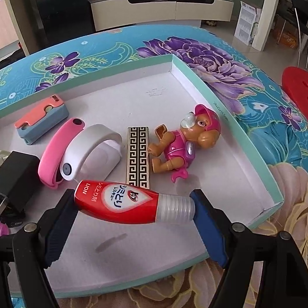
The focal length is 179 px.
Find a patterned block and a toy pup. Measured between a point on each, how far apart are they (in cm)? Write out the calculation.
Patterned block: pixel (138, 160), depth ≈ 15.5 cm
Toy pup: pixel (182, 145), depth ≈ 15.0 cm
Gap in the image plane ≈ 4.0 cm
Depth gap = 15.5 - 15.0 = 0.5 cm
Total distance = √(gap in the image plane² + depth gap²) = √(4.0² + 0.5²) = 4.0 cm
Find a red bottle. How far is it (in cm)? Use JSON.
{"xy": [121, 202], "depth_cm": 10.0}
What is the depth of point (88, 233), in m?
0.139
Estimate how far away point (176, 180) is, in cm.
15.8
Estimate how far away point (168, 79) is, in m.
0.236
